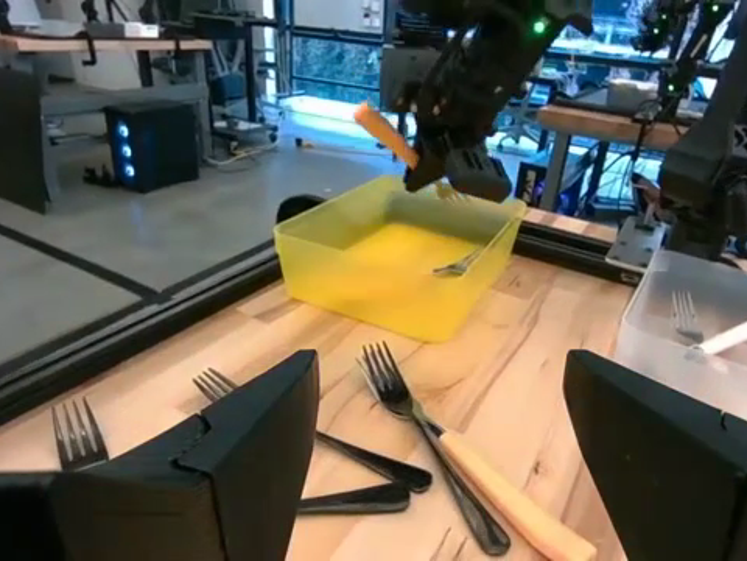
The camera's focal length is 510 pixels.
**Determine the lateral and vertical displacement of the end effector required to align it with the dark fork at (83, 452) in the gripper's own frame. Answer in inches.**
7.8 left and 5.6 down

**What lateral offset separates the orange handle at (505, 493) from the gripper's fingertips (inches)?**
2.0 right

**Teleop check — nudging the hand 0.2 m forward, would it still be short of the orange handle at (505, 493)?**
no

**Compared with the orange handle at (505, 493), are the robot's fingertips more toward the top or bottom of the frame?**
top

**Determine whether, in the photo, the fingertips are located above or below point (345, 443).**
above

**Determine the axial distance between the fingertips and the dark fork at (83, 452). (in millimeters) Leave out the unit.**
150

